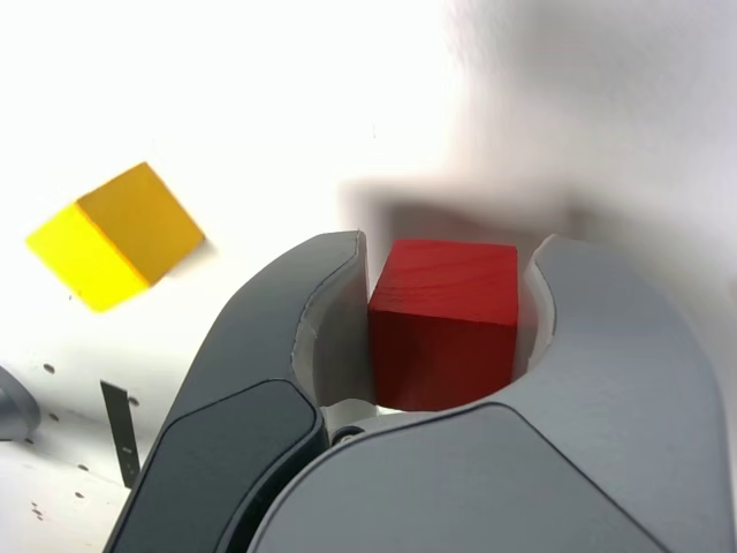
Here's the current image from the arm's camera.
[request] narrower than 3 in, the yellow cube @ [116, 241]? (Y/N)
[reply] Y
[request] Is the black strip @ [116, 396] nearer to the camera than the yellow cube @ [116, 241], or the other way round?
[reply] The yellow cube is closer.
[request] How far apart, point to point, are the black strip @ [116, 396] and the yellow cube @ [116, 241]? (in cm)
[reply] Just about 18.5 cm.
